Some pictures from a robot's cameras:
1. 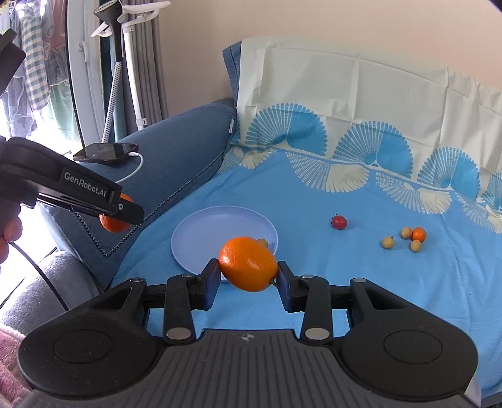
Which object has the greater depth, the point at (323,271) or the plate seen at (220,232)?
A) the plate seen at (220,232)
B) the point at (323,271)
A
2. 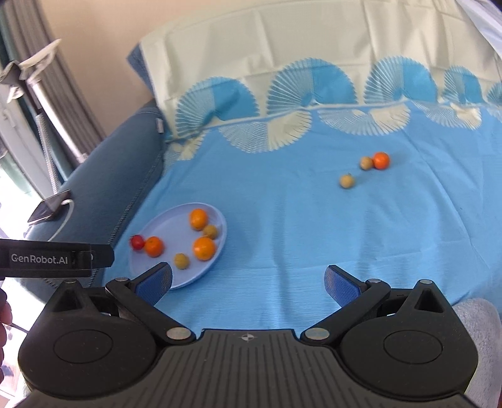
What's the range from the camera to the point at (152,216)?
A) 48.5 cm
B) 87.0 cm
A
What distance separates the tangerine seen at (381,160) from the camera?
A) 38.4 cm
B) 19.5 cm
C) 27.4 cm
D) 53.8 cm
A
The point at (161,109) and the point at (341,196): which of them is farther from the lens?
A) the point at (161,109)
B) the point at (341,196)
A
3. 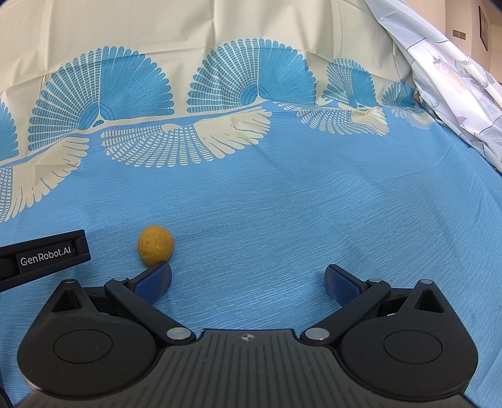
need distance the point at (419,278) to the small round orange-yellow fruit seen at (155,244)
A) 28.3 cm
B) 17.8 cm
B
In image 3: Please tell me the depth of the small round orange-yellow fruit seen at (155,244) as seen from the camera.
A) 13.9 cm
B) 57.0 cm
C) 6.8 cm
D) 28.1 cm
A
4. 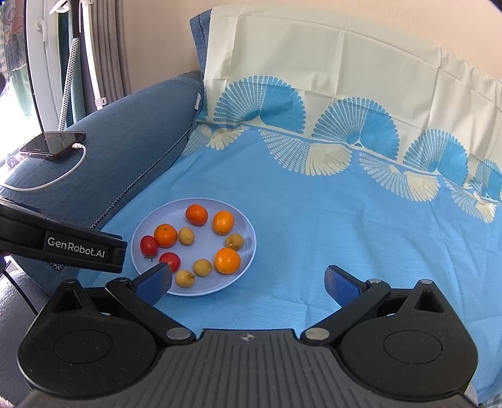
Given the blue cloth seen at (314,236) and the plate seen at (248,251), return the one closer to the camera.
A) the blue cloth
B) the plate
B
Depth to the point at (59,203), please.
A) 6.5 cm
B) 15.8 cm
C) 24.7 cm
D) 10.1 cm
C
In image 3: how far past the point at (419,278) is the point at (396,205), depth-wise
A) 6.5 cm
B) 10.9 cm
A
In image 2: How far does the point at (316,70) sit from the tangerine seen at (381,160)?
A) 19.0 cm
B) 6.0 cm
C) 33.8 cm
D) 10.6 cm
C
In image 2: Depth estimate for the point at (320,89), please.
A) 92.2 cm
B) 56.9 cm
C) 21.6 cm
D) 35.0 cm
B
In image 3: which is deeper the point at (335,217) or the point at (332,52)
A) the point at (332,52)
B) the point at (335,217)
A
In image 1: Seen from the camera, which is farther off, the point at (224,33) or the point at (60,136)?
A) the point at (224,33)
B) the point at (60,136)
B
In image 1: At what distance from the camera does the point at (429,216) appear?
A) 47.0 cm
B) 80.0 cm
A
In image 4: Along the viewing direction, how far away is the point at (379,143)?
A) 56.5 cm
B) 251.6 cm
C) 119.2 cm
A
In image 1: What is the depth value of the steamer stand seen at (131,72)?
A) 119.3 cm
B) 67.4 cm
B
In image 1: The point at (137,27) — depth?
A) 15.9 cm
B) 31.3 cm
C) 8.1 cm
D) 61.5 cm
D
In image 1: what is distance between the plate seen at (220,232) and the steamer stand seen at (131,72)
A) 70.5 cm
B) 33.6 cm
A
